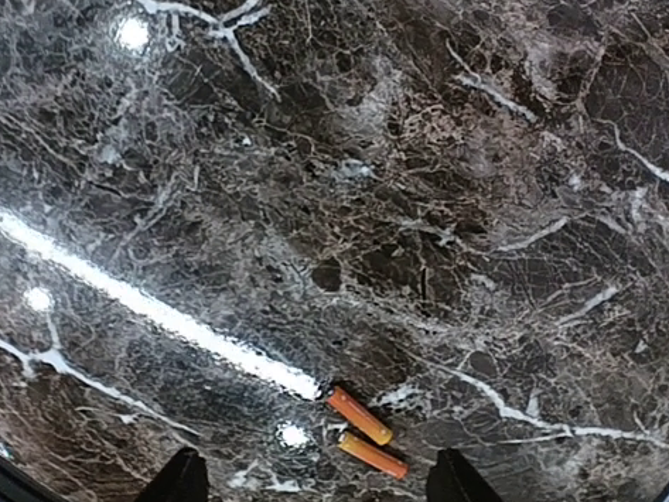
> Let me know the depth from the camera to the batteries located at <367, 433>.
About 254 millimetres
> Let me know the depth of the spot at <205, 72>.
About 229 millimetres
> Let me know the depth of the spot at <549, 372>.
About 254 millimetres
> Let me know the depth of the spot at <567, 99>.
About 227 millimetres
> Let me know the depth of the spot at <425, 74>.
About 227 millimetres
